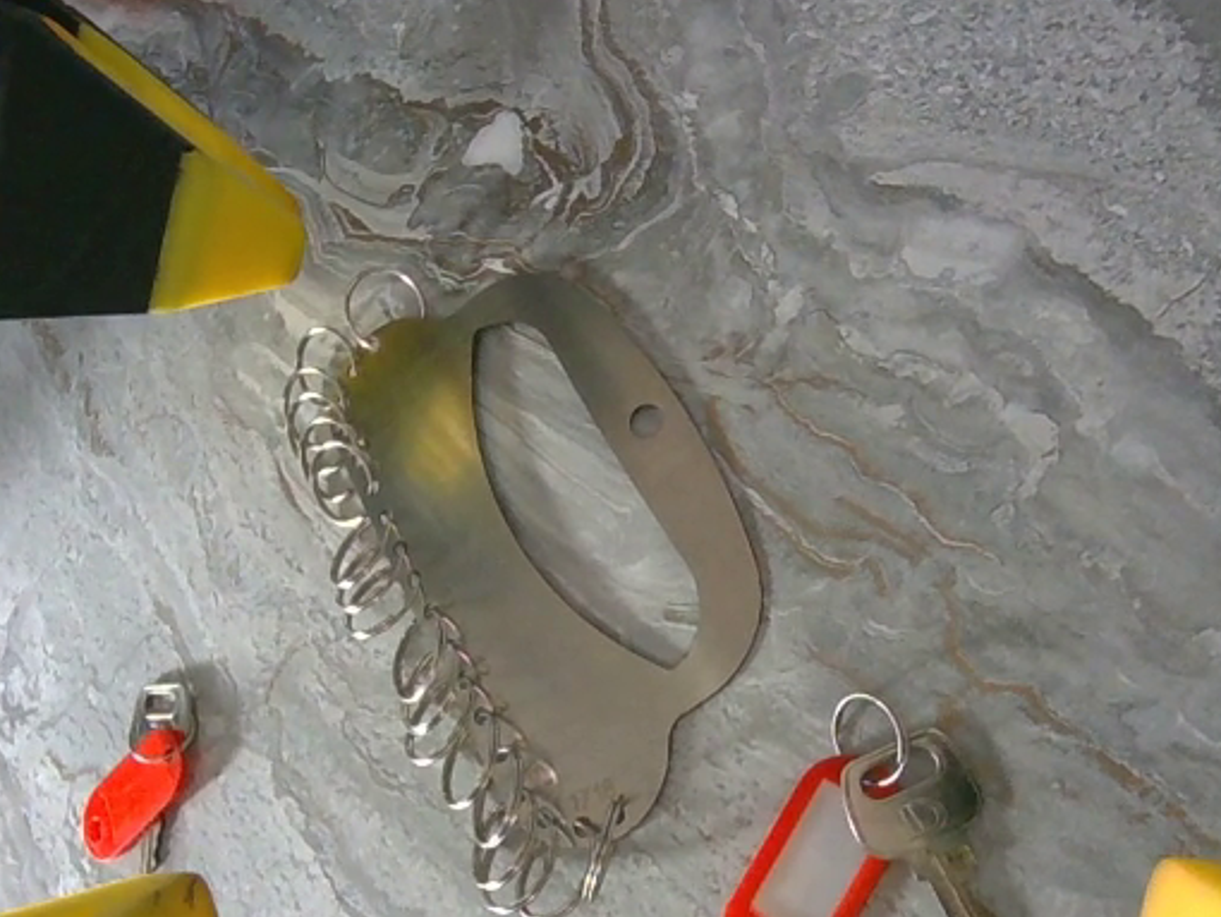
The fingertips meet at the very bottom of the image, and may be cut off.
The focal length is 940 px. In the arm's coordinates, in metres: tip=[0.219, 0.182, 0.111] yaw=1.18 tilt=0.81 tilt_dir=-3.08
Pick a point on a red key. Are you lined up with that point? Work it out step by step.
Red key: pixel (137, 791)
Spot straight below the gripper: (890, 863)
Offset right in the image ≈ -0.206 m
Offset up in the image ≈ 0.019 m
Image right, in the arm's axes = (cos(yaw), sin(yaw)) = (cos(1.18), sin(1.18)) = (0.381, 0.925)
Image up, in the arm's axes = (-sin(yaw), cos(yaw)) = (-0.925, 0.381)
Move = offset right * image right + offset up * image up = -0.206 * (0.381, 0.925) + 0.019 * (-0.925, 0.381) = (-0.096, -0.183) m
New position = tip + move = (0.219, 0.182) + (-0.096, -0.183) = (0.123, -0.001) m
Length of the move = sqrt((-0.096)^2 + (-0.183)^2) = 0.207 m
Lined up (within 0.02 m)? 0.207 >= 0.02, so no
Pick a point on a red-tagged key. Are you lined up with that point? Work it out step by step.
Red-tagged key: pixel (793, 911)
Spot straight below the gripper: (890, 863)
Offset right in the image ≈ -0.019 m
Offset up in the image ≈ -0.009 m
Image right, in the arm's axes = (cos(yaw), sin(yaw)) = (cos(1.18), sin(1.18)) = (0.381, 0.925)
Image up, in the arm's axes = (-sin(yaw), cos(yaw)) = (-0.925, 0.381)
Move = offset right * image right + offset up * image up = -0.019 * (0.381, 0.925) + (-0.009) * (-0.925, 0.381) = (0.001, -0.021) m
New position = tip + move = (0.219, 0.182) + (0.001, -0.021) = (0.220, 0.161) m
Length of the move = sqrt(0.001^2 + (-0.021)^2) = 0.021 m
Lined up (within 0.02 m)? 0.021 >= 0.02, so no
